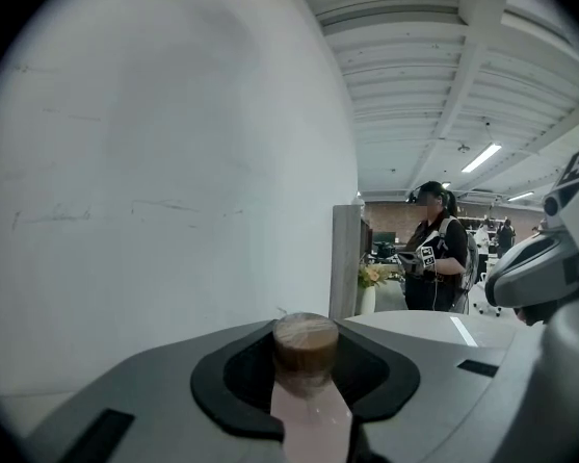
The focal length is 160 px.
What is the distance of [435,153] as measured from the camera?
2250mm

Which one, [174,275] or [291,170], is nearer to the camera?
[174,275]

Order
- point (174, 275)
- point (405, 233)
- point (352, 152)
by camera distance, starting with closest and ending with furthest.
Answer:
point (174, 275) → point (352, 152) → point (405, 233)

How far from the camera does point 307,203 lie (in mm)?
523

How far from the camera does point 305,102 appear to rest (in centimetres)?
49.9

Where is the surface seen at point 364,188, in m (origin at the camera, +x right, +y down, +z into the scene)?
(2.807, -1.654, 5.459)

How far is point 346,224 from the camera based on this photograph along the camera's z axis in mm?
739

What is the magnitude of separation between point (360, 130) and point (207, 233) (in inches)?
117.59

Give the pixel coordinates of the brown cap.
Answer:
[306, 342]

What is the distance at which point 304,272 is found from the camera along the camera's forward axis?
1.662 feet

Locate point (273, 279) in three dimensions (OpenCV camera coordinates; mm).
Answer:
(-39, 116, 369)

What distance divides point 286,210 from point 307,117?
1.296 ft

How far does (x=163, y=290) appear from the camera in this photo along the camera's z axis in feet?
0.55

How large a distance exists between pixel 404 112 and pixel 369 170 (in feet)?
7.40

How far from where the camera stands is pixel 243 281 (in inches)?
11.33

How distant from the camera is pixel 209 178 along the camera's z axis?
0.748 ft

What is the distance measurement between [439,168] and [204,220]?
4989 mm

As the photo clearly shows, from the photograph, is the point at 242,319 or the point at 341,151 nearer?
the point at 242,319
